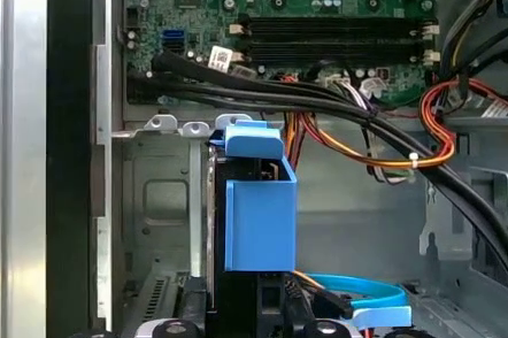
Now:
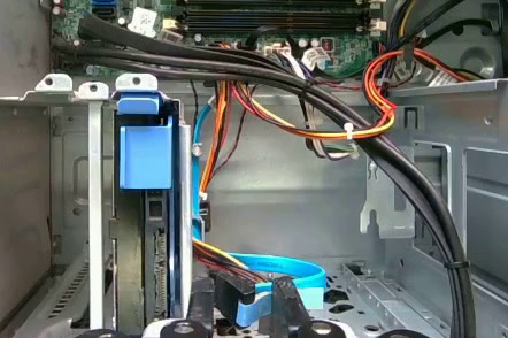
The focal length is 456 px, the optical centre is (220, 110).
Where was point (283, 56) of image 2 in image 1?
[344, 87]
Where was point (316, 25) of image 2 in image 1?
[372, 56]
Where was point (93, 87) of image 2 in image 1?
[195, 126]
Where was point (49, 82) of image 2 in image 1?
[157, 122]
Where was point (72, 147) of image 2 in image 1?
[143, 171]
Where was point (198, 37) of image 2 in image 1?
[261, 68]
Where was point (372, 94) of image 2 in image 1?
[430, 123]
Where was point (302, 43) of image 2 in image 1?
[360, 73]
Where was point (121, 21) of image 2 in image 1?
[190, 54]
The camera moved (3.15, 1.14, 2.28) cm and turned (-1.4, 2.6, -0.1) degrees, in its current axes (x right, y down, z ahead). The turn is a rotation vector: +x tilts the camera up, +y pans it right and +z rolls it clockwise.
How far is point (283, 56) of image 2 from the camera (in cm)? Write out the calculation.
Match in image 1: (344, 87)
Lens distortion: small
With the camera's turn undone = (344, 87) rotated by (1.4, -2.6, 0.1) degrees = (322, 76)
Shift in x = 322 - 283 = 39 px
Pixels from centre = 322 - 220 = 102 px
Depth = (focal length · move right - pixels from centre · move ahead) / shift = (456 · 3.15 - 102 · 2.28) / 39 = (1436.4 - 232.56) / 39 = 1203.84 / 39 = 30.9 cm
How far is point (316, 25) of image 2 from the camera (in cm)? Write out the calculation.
Match in image 1: (372, 56)
Lens distortion: small
With the camera's turn undone = (372, 56) rotated by (1.4, -2.6, 0.1) degrees = (350, 46)
Shift in x = 350 - 316 = 34 px
Pixels from centre = 350 - 220 = 130 px
Depth = (focal length · move right - pixels from centre · move ahead) / shift = (456 · 3.15 - 130 · 2.28) / 34 = (1436.4 - 296.4) / 34 = 1140 / 34 = 33.5 cm
